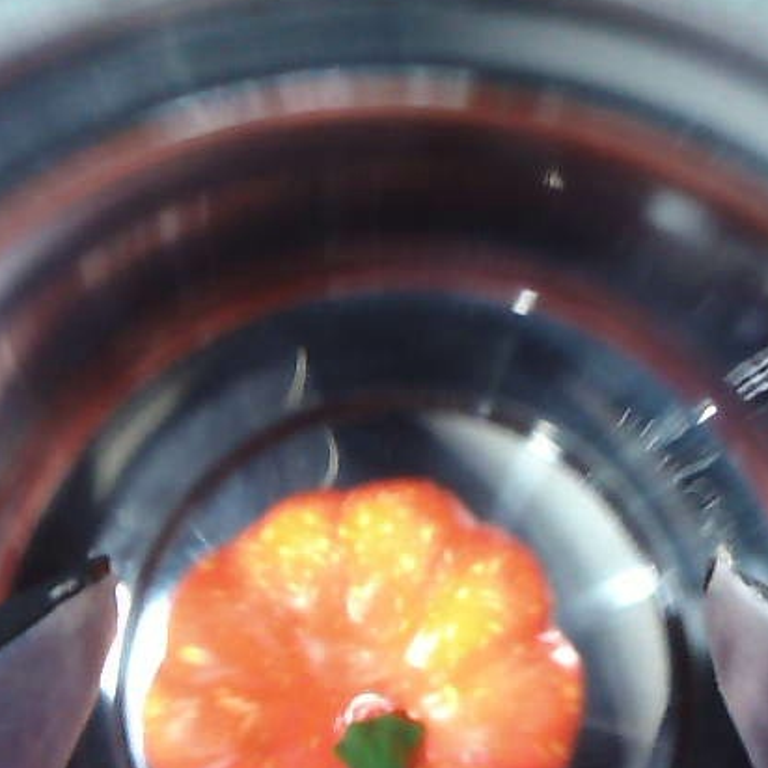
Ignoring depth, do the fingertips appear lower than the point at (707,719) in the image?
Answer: no
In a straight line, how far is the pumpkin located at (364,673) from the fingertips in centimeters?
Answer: 1.7 centimeters
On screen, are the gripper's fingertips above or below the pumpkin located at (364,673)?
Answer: above
